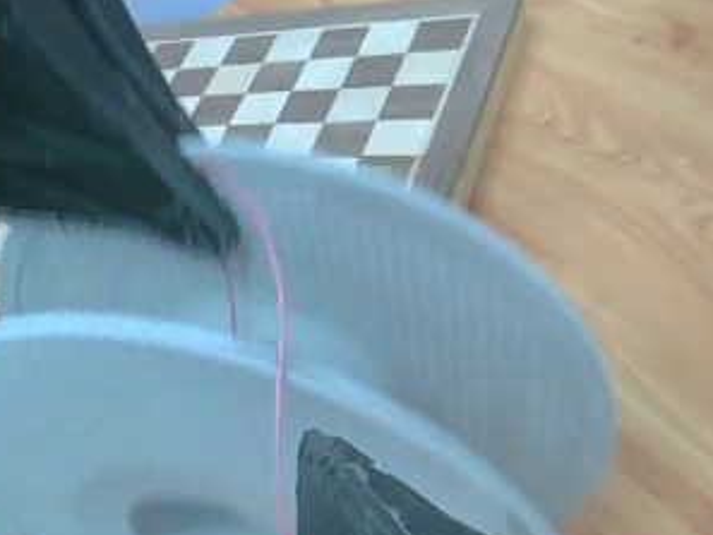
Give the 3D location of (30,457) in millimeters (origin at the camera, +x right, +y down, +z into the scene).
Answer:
(-90, 52, 273)

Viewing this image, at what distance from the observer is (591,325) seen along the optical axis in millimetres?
494

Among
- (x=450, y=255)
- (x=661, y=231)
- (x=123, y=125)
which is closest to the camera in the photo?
(x=123, y=125)

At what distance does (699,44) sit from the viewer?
1.996ft

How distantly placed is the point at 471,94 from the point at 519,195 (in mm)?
65

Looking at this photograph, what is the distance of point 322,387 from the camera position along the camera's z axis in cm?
22.4

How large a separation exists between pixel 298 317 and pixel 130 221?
57mm

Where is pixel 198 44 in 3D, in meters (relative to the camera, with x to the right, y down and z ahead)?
(-0.107, -0.150, 0.698)

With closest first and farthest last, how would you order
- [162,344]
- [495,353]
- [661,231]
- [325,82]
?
[162,344] → [495,353] → [661,231] → [325,82]

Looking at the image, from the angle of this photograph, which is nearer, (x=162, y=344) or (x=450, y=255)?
(x=162, y=344)

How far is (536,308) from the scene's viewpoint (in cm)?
28.1

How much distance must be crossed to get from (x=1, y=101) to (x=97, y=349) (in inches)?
2.77

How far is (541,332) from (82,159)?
0.13m

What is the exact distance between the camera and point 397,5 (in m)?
0.67

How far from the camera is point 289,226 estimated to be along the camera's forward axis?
27.8cm

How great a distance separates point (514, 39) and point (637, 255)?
0.626 ft

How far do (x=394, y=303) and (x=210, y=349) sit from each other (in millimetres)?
77

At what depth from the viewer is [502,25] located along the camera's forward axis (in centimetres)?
62.3

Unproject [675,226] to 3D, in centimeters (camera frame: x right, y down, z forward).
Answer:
(14.0, -1.7, 52.3)

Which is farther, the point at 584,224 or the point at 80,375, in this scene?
the point at 584,224

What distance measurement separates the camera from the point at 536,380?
298 millimetres

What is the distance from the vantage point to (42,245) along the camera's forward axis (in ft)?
0.98
